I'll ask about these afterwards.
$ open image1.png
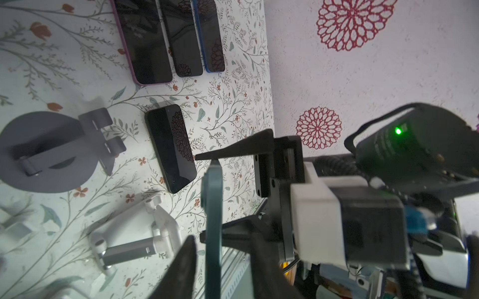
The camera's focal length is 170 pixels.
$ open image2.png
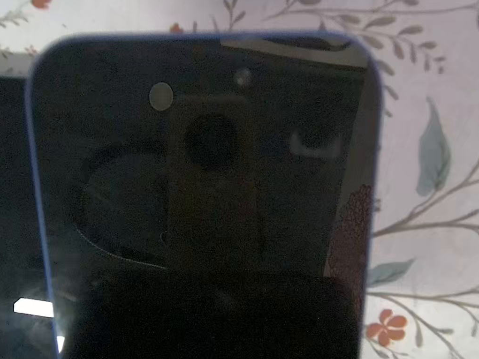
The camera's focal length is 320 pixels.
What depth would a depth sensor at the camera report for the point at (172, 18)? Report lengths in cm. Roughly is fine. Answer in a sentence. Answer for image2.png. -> The picture puts the point at (172, 18) at a depth of 11 cm.
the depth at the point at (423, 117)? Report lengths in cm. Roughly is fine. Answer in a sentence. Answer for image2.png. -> The distance between the lens and the point at (423, 117) is 12 cm.
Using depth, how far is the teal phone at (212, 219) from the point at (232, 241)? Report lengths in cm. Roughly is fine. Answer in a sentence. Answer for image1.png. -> The distance from the teal phone at (212, 219) to the point at (232, 241) is 9 cm.
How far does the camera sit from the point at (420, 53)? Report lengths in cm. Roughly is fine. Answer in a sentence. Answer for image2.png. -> Along the camera's viewing axis, the point at (420, 53) is 12 cm out.
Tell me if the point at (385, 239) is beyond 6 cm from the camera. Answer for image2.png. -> Yes.
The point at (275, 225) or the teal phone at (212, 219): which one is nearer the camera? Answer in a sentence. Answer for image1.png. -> Looking at the point at (275, 225) and the teal phone at (212, 219), the camera sits closer to the teal phone at (212, 219).
